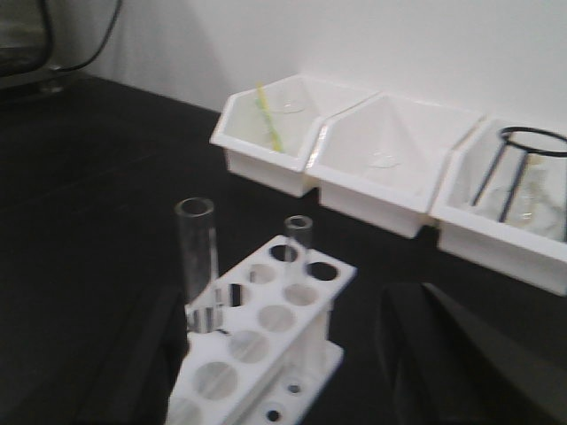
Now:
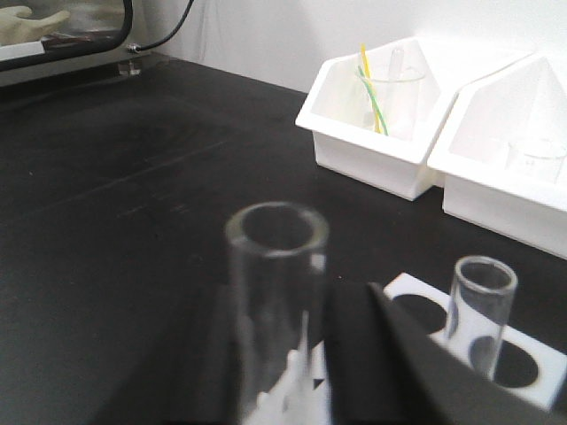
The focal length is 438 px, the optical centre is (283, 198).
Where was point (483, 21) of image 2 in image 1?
[347, 67]
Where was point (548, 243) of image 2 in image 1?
[382, 223]
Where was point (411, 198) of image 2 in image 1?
[299, 196]
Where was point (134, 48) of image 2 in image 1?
[56, 69]
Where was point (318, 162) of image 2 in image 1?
[230, 170]
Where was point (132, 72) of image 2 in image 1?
[53, 89]
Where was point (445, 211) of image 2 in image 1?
[320, 204]
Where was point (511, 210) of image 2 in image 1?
[359, 202]
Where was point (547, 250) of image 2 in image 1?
[382, 227]
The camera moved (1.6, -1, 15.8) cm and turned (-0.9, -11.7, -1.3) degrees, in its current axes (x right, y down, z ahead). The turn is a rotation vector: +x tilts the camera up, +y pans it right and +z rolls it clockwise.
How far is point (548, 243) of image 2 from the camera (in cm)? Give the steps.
In image 1: (382, 223)
Lens distortion: small
Without the rotation = (382, 223) rotated by (0.9, 11.7, 1.3) degrees = (481, 221)
Disparity in x = 481 - 548 = -67 px
Pixels from centre = 481 - 283 = 198 px
Depth = (focal length · move right - pixels from centre · move ahead) / disparity = (438 · 1.6 - 198 · 15.8) / (-67) = (700.8 - 3128.4) / (-67) = -2427.6 / (-67) = 36.2 cm
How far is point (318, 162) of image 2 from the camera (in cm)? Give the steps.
In image 1: (230, 170)
Lens distortion: small
Without the rotation = (230, 170) rotated by (0.9, 11.7, 1.3) degrees = (320, 163)
Disparity in x = 320 - 318 = 2 px, too small to triangulate
Depth ≈ 53.4 cm
